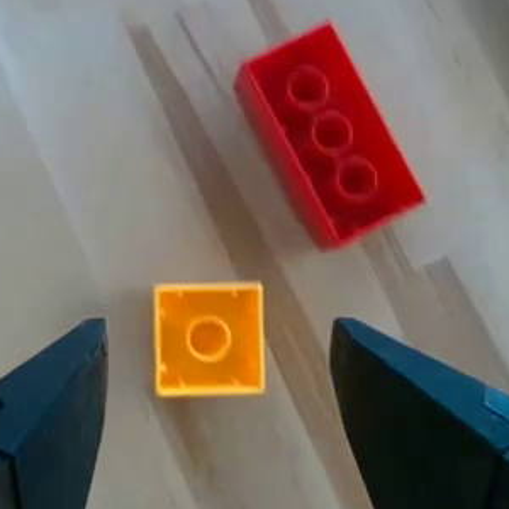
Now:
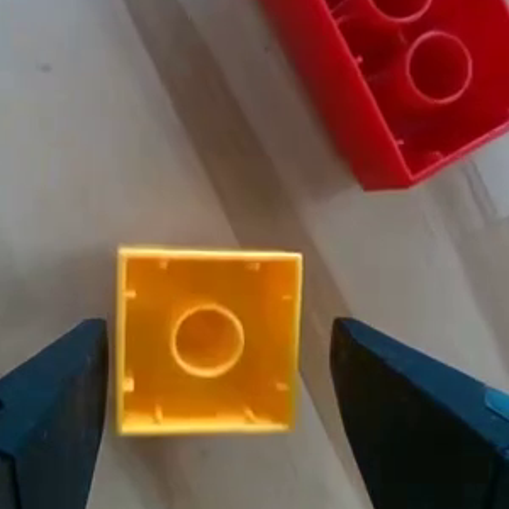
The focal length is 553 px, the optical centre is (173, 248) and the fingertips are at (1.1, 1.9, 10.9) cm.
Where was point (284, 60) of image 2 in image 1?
[269, 169]
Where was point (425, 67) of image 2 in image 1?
[348, 178]
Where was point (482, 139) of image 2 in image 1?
[382, 221]
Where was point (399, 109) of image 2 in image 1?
[335, 203]
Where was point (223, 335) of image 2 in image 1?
[218, 336]
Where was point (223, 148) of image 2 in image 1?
[231, 223]
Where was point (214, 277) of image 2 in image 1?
[211, 301]
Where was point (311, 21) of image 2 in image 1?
[281, 149]
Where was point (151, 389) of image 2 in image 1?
[176, 369]
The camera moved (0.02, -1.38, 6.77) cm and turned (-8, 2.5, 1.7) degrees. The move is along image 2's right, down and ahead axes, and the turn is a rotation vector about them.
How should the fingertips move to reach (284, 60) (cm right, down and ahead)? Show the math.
Match in image 1: (269, 169)
Lens distortion: small
Corrected for the turn = (269, 169) rotated by (8, -2.5, -1.7) degrees = (243, 86)
Shift in x = 243 − 284 = -41 px
Pixels from centre = 243 − 173 = 70 px
Depth = (focal length × move right − pixels from centre × move ahead) ÷ shift = (553 × 0.02 − 70 × 6.77) ÷ (-41) = (11.06 − 473.9) ÷ (-41) = -462.84 ÷ (-41) = 11.3 cm
Right of the camera = (x − centre x) × depth ÷ focal length = (284 − 173) × 11.3 ÷ 553 = 2.3 cm
Down from the camera = (y − centre y) × depth ÷ focal length = (60 − 248) × 11.3 ÷ 553 = -3.8 cm
Offset = (right, down, depth) − fingertips = (2.3, -3.8, 11.3) − (1.1, 1.9, 10.9) = (1.2, -5.7, 0.4) cm
Would the fingertips close on that exact spot? no
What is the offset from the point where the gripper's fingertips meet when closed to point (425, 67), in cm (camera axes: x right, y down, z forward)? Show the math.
Match in image 1: (348, 178)
Lens distortion: small
Corrected for the turn = (348, 178) rotated by (8, -2.5, -1.7) degrees = (323, 94)
Shift in x = 323 − 425 = -102 px
Pixels from centre = 323 − 173 = 150 px
Depth = (focal length × move right − pixels from centre × move ahead) ÷ shift = (553 × 0.02 − 150 × 6.77) ÷ (-102) = (11.06 − 1015.5) ÷ (-102) = -1004.44 ÷ (-102) = 9.8 cm
Right of the camera = (x − centre x) × depth ÷ focal length = (425 − 173) × 9.8 ÷ 553 = 4.5 cm
Down from the camera = (y − centre y) × depth ÷ focal length = (67 − 248) × 9.8 ÷ 553 = -3.2 cm
Offset = (right, down, depth) − fingertips = (4.5, -3.2, 9.8) − (1.1, 1.9, 10.9) = (3.4, -5.1, -1.1) cm
Would the fingertips close on that exact spot? no
